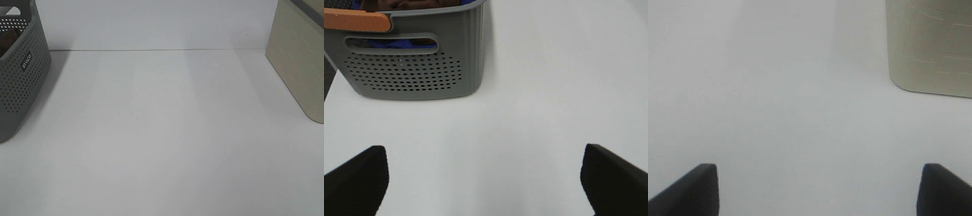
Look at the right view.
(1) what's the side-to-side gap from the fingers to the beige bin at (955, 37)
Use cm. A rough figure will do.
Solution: It's 16 centimetres right.
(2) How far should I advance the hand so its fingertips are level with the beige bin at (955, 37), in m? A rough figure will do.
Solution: 0.28 metres or so.
